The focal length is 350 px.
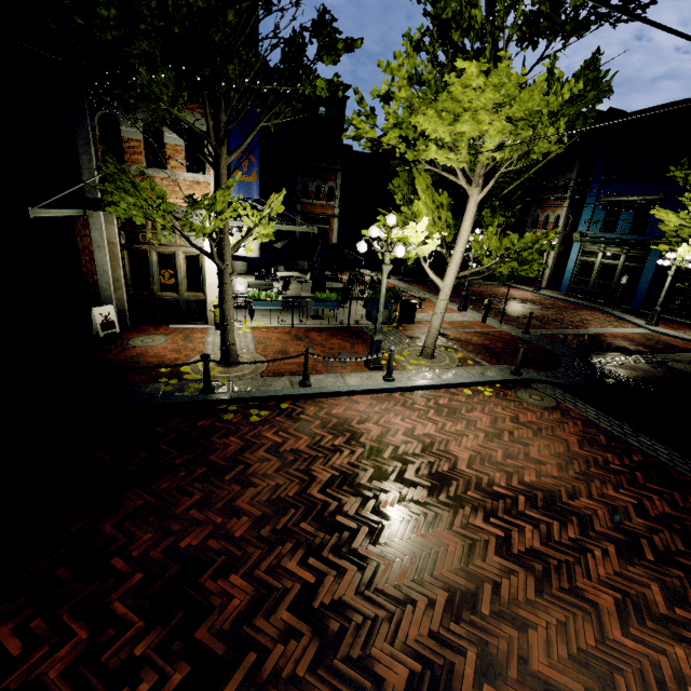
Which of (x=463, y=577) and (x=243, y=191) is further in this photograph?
(x=243, y=191)

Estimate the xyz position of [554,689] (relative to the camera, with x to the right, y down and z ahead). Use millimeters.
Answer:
(1781, 2932, 2945)

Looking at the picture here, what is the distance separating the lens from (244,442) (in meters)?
5.77

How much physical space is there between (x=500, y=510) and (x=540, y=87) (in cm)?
651

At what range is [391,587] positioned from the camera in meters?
3.65

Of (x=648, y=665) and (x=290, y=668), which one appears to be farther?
(x=648, y=665)

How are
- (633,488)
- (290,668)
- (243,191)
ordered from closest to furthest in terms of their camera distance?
1. (290,668)
2. (633,488)
3. (243,191)

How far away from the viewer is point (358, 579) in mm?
3709

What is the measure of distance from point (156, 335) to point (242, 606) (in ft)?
27.1

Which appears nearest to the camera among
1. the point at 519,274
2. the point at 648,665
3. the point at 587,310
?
the point at 648,665

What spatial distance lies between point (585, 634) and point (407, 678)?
1878 mm

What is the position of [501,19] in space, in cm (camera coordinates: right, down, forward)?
(264, -551, 584)

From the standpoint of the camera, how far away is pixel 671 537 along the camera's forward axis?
4625mm

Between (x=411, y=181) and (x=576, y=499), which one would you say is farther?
(x=411, y=181)

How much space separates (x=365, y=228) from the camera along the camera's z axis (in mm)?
30328

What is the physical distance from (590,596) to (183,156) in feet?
38.7

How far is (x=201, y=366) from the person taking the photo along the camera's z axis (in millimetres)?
8039

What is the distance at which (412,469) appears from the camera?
5480 millimetres

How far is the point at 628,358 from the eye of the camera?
11.9 metres

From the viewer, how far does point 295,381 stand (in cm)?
774

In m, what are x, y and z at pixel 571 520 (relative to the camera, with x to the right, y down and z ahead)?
(3.11, 2.41, 4.75)

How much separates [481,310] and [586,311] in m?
7.25

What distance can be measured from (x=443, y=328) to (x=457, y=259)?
4840mm
